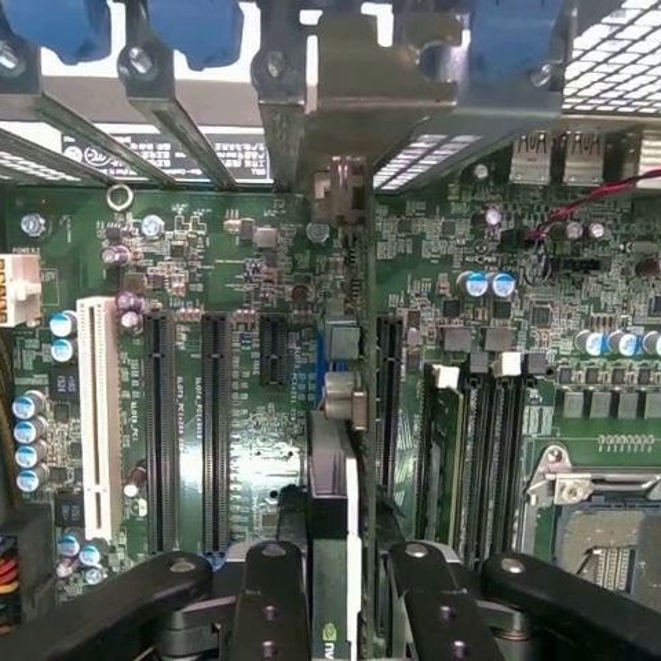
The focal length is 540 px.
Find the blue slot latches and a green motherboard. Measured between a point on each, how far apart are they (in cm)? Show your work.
Blue slot latches: pixel (194, 29), depth ≈ 7.1 cm
Green motherboard: pixel (236, 247), depth ≈ 19.2 cm
Offset across the image ≈ 1.3 cm
Depth offset = 19.2 - 7.1 = 12.1 cm
Straight-line distance = √(offset across the image² + depth offset²) = √(1.3² + 12.1²) = 12.2 cm
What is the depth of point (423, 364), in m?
0.20
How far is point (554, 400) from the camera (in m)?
0.20
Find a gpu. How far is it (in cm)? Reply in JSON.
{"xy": [331, 510], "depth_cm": 12.9}
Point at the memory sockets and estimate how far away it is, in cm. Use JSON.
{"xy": [479, 427], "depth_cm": 20.3}
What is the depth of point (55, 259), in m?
0.19
